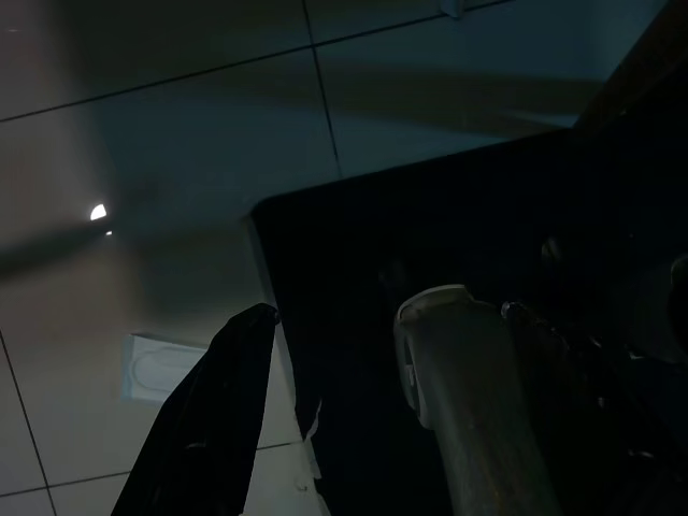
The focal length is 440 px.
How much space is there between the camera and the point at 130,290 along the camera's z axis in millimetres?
646

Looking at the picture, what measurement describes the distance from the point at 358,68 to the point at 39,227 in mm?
525

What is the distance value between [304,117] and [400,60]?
159mm

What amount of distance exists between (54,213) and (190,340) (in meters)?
0.276

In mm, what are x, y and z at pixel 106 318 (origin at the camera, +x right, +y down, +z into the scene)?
(-364, 93, 650)

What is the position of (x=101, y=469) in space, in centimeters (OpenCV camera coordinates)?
(-38.6, 33.1, 67.3)

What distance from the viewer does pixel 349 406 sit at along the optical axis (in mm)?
663

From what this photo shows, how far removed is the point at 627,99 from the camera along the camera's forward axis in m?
0.445

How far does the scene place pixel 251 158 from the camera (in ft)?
2.073

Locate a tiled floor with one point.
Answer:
(162,129)

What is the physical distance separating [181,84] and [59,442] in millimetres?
576

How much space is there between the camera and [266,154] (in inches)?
24.87

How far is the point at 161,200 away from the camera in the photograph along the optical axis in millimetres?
634

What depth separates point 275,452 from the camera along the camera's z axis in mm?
672

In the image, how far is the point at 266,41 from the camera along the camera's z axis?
2.035 ft
